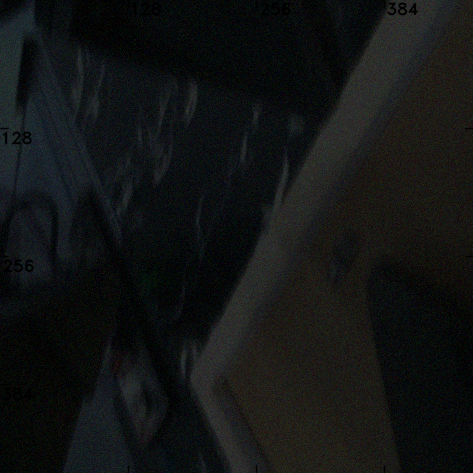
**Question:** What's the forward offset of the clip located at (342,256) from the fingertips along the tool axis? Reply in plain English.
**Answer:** The clip located at (342,256) lies ahead of the gripper tips, along the gripper axis, by 0.4 inches.

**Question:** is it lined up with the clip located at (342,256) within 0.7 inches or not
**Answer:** No

